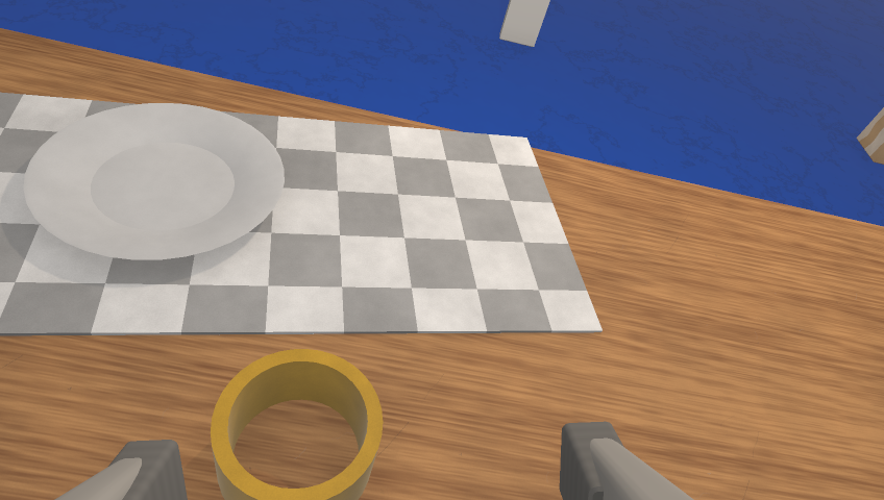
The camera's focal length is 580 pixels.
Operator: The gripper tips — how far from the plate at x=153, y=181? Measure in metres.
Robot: 0.447 m.
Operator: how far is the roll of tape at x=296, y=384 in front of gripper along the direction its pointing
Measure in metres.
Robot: 0.246 m.
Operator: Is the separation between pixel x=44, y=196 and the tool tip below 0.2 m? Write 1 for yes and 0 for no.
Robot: 0
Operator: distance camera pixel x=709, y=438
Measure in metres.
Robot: 0.433 m.
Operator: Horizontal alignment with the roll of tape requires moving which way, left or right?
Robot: Left.
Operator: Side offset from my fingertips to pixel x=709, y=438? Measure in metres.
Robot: 0.222 m to the right.
